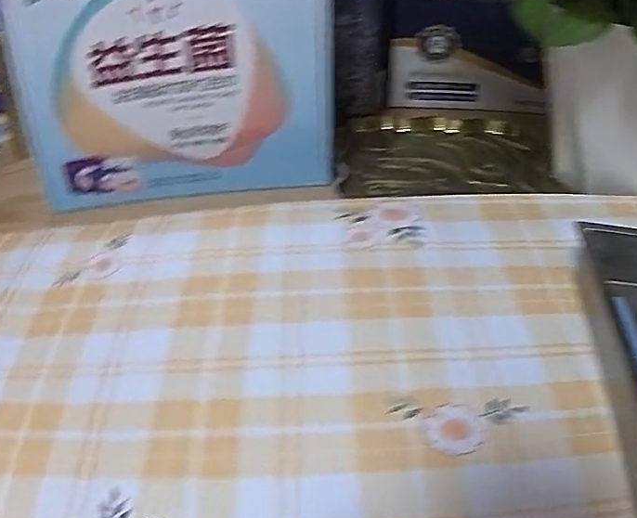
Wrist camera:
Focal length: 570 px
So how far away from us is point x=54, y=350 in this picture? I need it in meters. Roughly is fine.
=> 0.32 meters
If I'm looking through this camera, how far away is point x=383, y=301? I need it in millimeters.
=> 342 millimeters
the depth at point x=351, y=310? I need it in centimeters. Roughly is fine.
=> 34 centimeters
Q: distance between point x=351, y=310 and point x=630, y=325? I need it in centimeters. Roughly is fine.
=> 17 centimeters
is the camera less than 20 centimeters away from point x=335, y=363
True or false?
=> false
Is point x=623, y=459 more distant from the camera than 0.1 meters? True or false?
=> true
